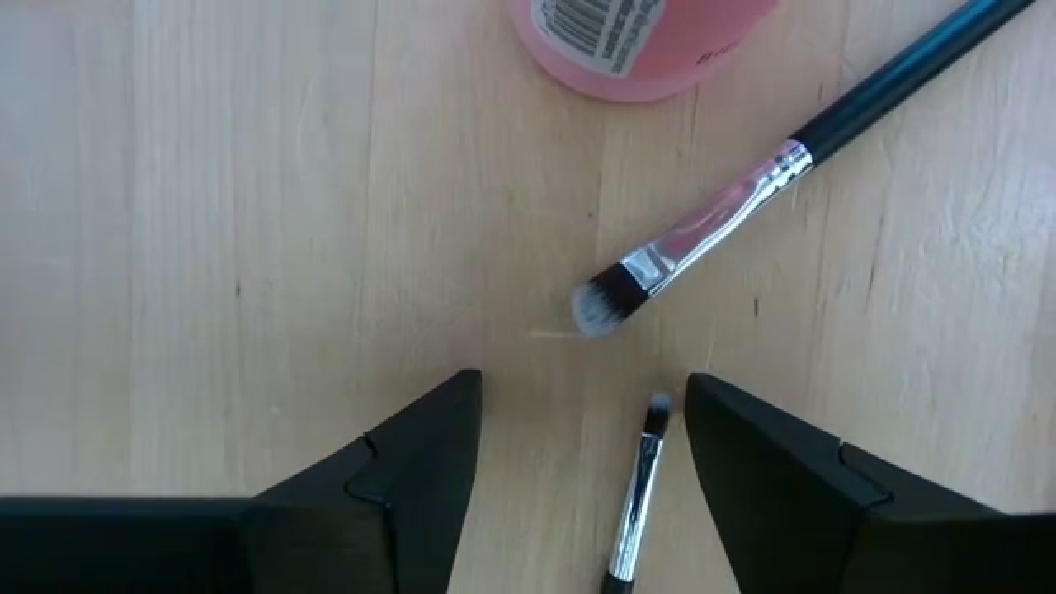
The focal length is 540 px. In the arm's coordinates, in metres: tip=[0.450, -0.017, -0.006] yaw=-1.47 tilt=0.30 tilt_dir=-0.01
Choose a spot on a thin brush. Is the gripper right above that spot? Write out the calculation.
Thin brush: at (632, 281)
Going straight down, the gripper lands at: (582, 395)
Gap right in the picture ≈ 0.008 m
Gap up in the picture ≈ 0.023 m
Picture right, in the arm's axes = (cos(yaw), sin(yaw)) = (cos(-1.47), sin(-1.47)) = (0.101, -0.995)
Picture up, in the arm's axes = (-sin(yaw), cos(yaw)) = (0.995, 0.101)
Move = gap right × picture right + gap up × picture up = 0.008 × (0.101, -0.995) + 0.023 × (0.995, 0.101) = (0.024, -0.006) m
New position = tip + move = (0.450, -0.017) + (0.024, -0.006) = (0.474, -0.023) m
Length of the move = √(0.024² + (-0.006)²) = 0.025 m
Lined up (within 0.02 m)? 0.025 ≥ 0.02, so no
